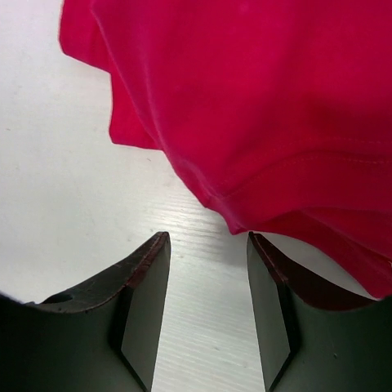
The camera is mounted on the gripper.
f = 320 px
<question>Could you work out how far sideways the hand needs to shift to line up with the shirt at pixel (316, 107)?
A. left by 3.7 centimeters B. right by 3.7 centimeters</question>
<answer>B.</answer>
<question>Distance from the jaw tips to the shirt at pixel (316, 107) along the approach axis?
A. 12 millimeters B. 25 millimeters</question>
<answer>A.</answer>
